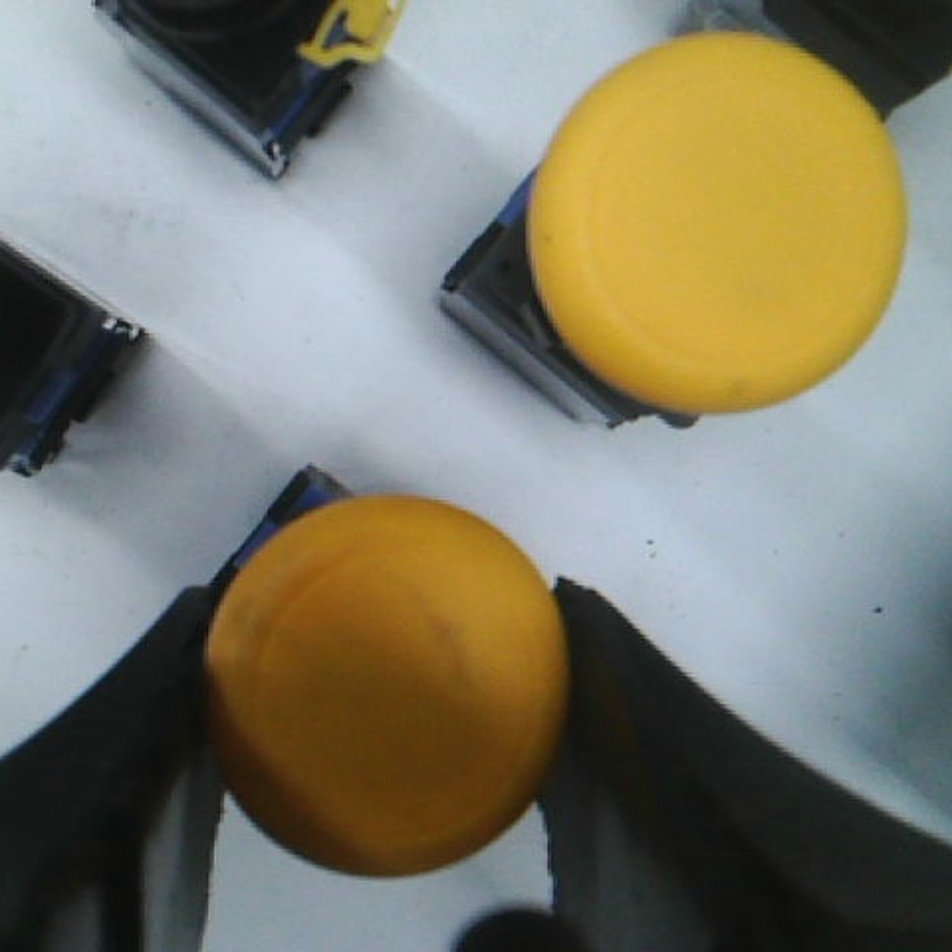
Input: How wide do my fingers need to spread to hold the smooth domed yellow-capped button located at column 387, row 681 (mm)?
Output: It's about 38 mm across.
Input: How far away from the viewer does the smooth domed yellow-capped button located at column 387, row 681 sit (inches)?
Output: About 3.9 in from the camera.
